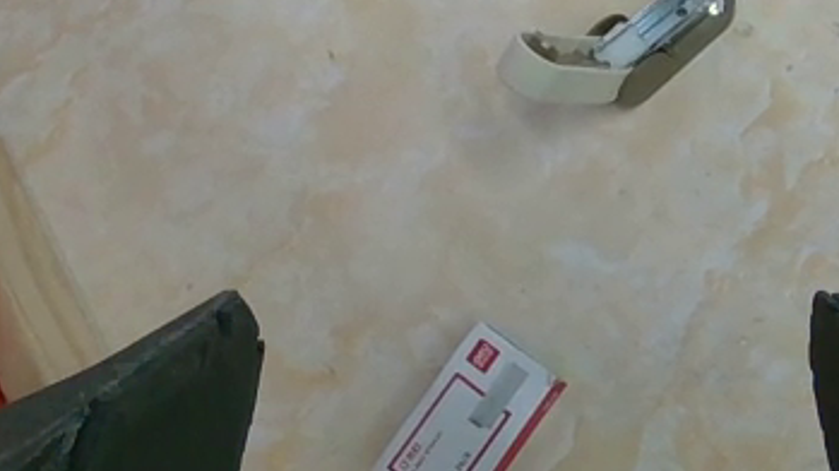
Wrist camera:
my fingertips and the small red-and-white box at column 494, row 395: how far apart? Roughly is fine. about 20 cm
